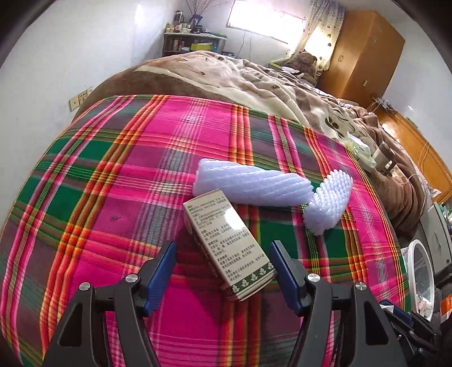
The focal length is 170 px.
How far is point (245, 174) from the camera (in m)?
0.134
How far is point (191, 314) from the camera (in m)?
0.095
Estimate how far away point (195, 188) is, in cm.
13.0
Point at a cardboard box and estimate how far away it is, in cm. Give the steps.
Pixel: (228, 244)
Edge pixels: (206, 256), (249, 230)
Size in the image = √((249 - 206)² + (256 - 230)²) = 50 px
Real size ≈ 3.1 cm
Distance = focal length × real size / size in the image = 170 × 3.1 / 50 = 10.5 cm
